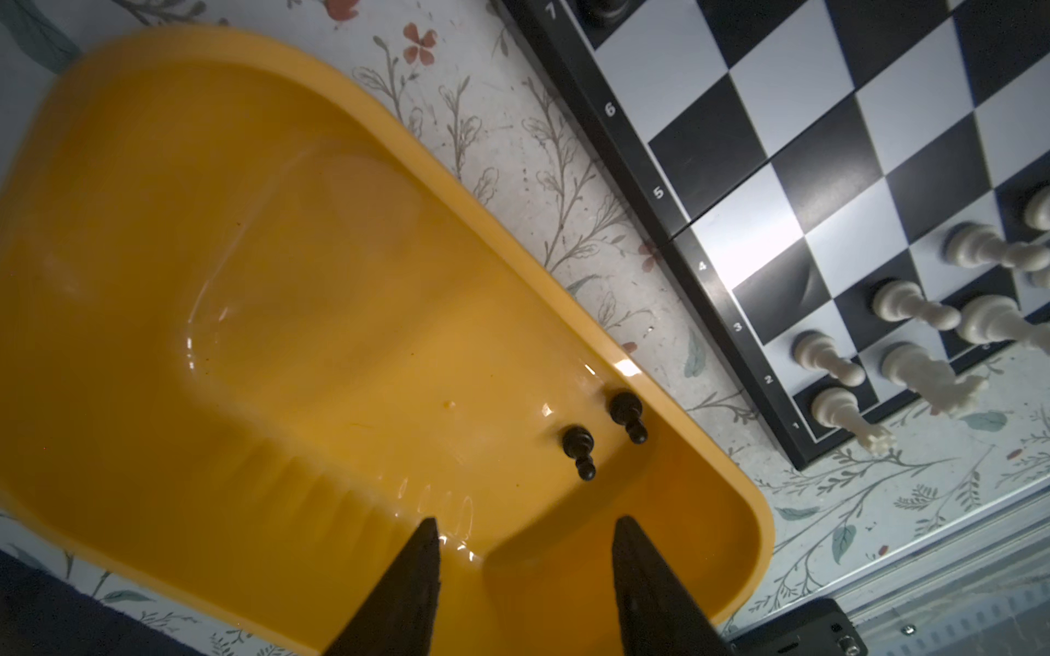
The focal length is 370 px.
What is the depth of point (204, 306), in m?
0.151
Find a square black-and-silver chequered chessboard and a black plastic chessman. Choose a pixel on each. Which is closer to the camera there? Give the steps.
Square black-and-silver chequered chessboard: pixel (804, 133), depth ≈ 12.9 cm
Black plastic chessman: pixel (625, 406), depth ≈ 17.4 cm
Compare the depths: 12.9 < 17.4
Answer: square black-and-silver chequered chessboard
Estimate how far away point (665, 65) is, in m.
0.119
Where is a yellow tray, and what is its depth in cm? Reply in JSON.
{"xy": [297, 361], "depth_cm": 16.4}
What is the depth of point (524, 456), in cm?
19.0
